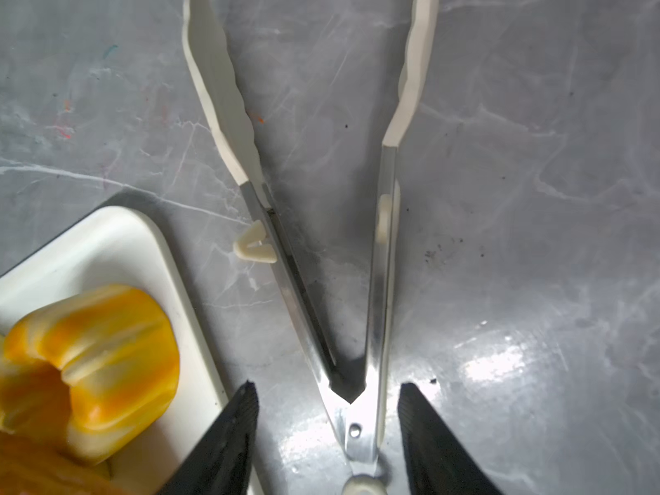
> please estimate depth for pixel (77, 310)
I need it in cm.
14.4 cm
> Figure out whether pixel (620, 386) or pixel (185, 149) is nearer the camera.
pixel (620, 386)
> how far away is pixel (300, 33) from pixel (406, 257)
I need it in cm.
12.4 cm
